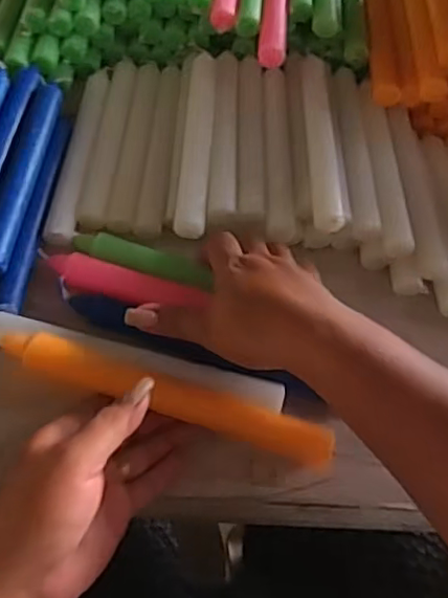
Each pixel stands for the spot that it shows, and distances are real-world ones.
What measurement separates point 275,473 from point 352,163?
0.825 feet

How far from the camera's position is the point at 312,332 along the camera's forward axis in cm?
35.1

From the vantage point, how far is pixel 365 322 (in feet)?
1.160

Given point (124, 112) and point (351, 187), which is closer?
point (351, 187)

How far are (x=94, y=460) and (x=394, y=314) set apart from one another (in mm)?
252

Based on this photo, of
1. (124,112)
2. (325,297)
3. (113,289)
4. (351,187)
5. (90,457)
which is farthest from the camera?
(124,112)

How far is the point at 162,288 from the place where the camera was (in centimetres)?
42.8

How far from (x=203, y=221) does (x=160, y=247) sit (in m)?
0.038

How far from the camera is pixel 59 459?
310 mm

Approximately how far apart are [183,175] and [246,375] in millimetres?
167

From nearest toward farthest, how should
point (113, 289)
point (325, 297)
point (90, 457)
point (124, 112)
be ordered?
point (90, 457) < point (325, 297) < point (113, 289) < point (124, 112)

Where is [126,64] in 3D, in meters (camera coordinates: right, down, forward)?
(-0.094, -0.225, 0.570)

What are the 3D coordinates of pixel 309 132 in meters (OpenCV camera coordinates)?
(0.070, -0.136, 0.494)

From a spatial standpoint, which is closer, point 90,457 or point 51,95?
point 90,457

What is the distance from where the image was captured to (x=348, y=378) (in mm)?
345

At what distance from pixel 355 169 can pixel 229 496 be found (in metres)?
0.271

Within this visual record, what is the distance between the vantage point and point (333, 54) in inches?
22.56

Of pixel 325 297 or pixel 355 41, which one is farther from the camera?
pixel 355 41

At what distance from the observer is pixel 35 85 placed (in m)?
0.513

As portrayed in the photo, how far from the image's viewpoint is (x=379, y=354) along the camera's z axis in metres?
0.338

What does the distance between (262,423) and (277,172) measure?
7.88 inches

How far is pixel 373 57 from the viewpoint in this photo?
0.565 metres

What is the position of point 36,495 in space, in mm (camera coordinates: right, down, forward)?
(-89, 93, 303)
